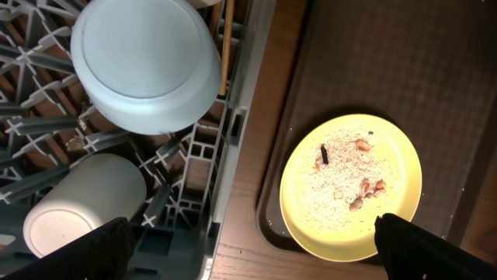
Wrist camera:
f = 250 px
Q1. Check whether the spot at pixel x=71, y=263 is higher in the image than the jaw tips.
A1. no

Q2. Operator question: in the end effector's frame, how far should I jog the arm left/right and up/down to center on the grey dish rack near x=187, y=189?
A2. 72 millimetres left, 105 millimetres down

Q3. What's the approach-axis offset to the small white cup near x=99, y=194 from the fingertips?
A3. 90 millimetres

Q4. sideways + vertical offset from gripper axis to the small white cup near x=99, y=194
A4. 121 millimetres left, 55 millimetres down

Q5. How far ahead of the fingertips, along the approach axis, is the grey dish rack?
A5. 164 millimetres

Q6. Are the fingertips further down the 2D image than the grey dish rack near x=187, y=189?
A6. yes

